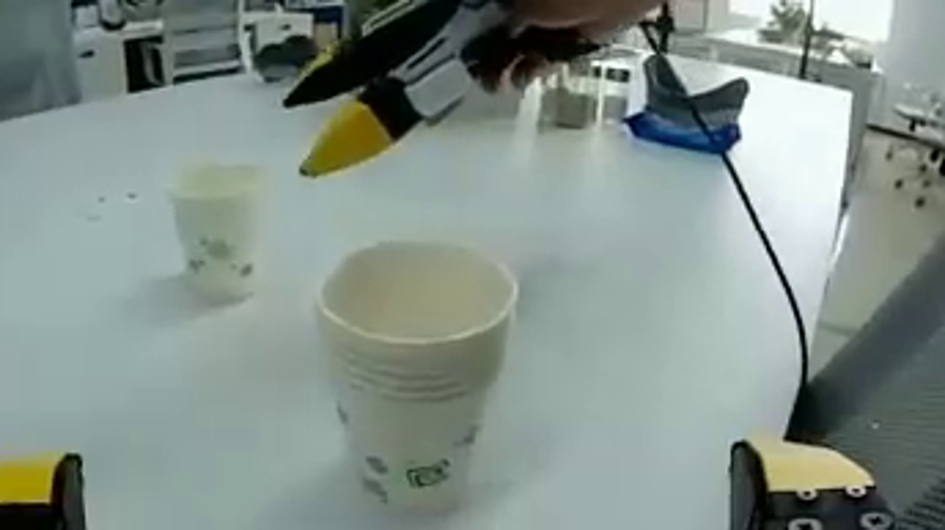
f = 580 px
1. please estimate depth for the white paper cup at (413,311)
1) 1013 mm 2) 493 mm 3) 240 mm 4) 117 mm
3
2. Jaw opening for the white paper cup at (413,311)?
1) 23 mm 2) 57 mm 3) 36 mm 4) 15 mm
2
